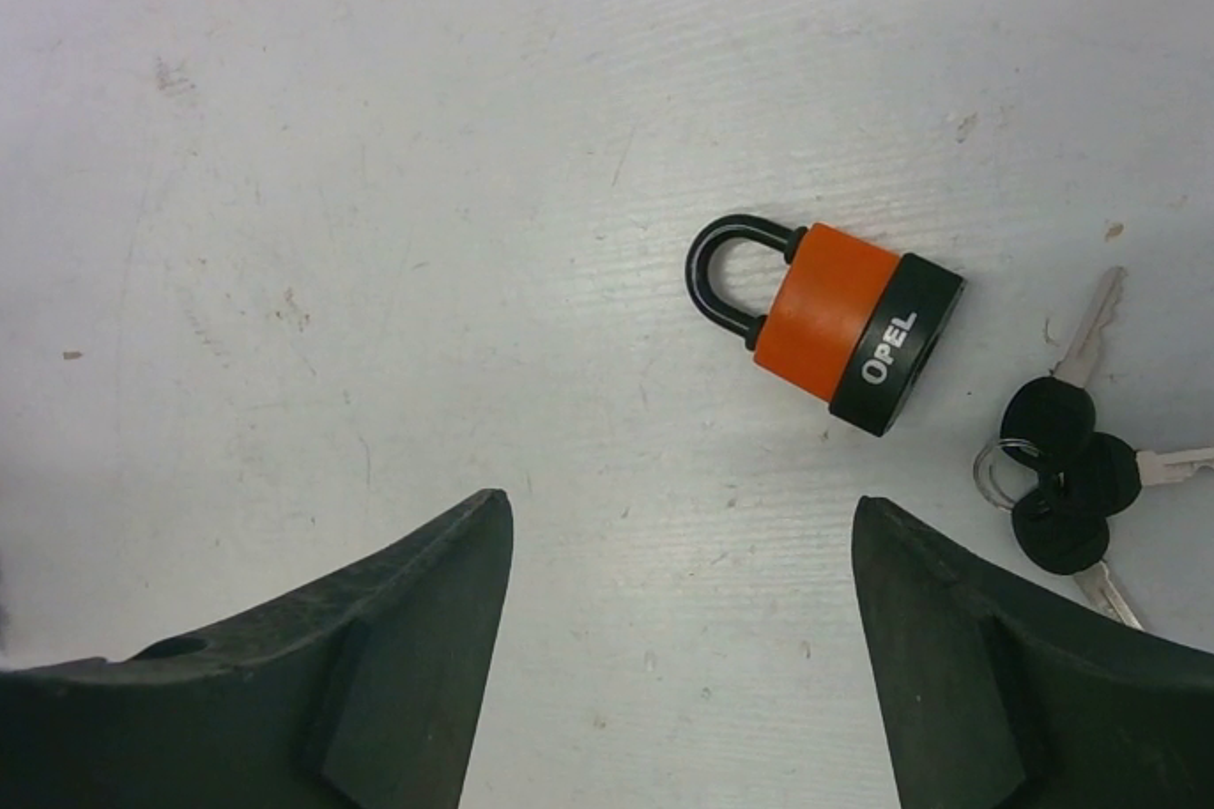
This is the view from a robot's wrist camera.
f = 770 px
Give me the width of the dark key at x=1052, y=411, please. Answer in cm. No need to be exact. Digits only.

2

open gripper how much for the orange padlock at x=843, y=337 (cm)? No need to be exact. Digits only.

4

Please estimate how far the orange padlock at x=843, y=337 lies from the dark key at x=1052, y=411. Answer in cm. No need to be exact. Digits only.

6

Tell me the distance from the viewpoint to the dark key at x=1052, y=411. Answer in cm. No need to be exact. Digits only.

20

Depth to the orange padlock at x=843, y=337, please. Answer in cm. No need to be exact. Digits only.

20

